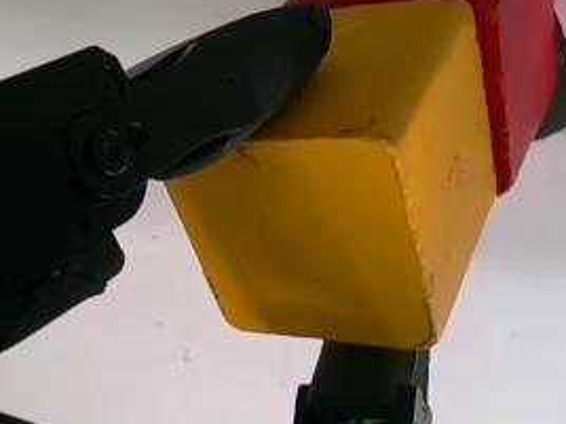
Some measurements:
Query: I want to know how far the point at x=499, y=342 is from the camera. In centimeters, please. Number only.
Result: 28.2
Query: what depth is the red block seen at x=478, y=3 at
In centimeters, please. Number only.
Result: 16.3
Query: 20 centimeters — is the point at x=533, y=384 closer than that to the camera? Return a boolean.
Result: false
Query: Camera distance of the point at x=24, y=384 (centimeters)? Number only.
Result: 42.9
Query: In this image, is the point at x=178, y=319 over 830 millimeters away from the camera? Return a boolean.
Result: false
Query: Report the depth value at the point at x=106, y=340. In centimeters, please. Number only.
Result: 37.4
